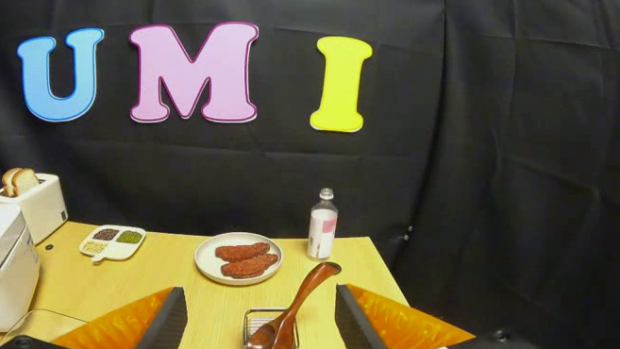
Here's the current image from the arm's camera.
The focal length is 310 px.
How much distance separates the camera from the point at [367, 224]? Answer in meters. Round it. Estimated at 0.97 meters.
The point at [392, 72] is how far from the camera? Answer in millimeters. 840 millimeters, roughly.
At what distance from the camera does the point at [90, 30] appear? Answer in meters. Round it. I'd say 0.60 meters.
